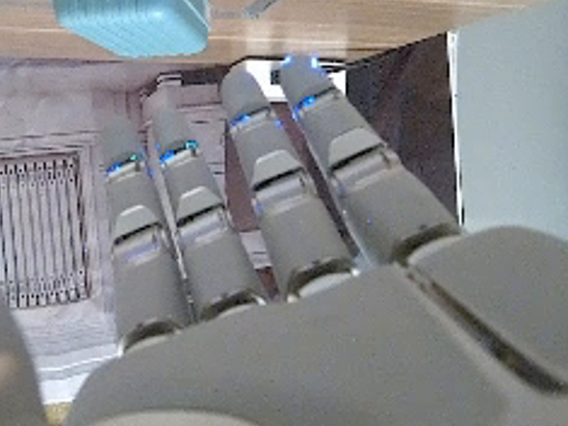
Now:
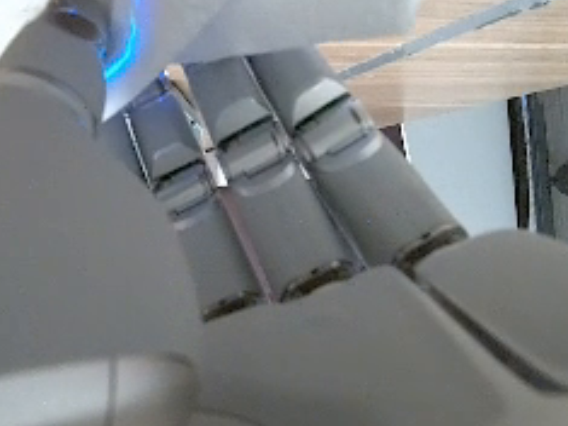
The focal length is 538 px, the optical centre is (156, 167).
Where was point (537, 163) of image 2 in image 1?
out of view
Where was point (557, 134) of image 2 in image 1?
out of view
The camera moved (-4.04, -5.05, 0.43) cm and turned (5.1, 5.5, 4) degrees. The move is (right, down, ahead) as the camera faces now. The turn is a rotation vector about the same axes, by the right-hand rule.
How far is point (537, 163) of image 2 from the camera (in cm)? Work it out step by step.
Match in image 1: out of view, so can't triangulate
Depth: about 177.1 cm
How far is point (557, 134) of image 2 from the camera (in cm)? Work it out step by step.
Match in image 1: out of view, so can't triangulate
Depth: about 172.3 cm
